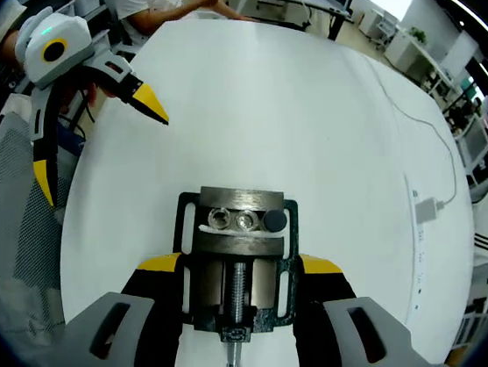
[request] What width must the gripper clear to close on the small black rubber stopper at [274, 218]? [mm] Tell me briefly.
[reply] Best guess: 18 millimetres.
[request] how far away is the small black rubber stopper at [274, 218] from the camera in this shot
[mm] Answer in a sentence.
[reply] That's 141 millimetres.
